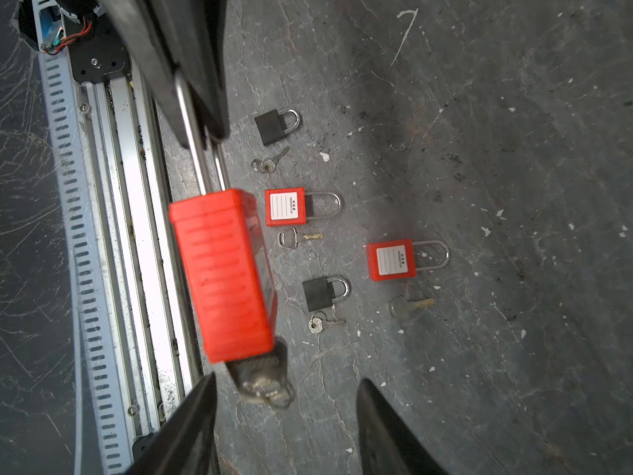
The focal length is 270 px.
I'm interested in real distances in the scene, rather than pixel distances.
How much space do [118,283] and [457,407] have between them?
41.5cm

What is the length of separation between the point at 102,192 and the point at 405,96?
15.03 inches

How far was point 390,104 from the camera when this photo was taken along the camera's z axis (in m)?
0.326

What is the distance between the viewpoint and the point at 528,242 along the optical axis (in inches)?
12.90

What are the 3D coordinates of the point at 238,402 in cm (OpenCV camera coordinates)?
(-9.2, 18.0, 30.4)

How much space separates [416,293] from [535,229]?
0.147 m

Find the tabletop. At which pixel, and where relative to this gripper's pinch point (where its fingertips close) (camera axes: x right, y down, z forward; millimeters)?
(519, 185), offset (237, -106, 236)

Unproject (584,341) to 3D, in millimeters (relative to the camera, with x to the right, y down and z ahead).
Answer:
(287, 105, 327)

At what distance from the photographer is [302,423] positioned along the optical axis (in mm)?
307

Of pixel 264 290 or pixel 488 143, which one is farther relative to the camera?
pixel 488 143

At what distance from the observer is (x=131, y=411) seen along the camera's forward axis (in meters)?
0.290

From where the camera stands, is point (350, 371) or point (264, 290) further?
point (350, 371)

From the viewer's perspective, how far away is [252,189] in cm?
31.4

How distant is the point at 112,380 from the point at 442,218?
0.429 meters

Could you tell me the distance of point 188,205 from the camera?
0.234 feet

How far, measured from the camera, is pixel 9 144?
29.8 cm

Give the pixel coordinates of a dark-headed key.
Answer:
[258,369]

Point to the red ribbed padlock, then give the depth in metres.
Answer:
(224, 276), 0.075 metres

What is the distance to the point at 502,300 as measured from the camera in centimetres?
32.4

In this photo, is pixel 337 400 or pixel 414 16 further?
pixel 414 16
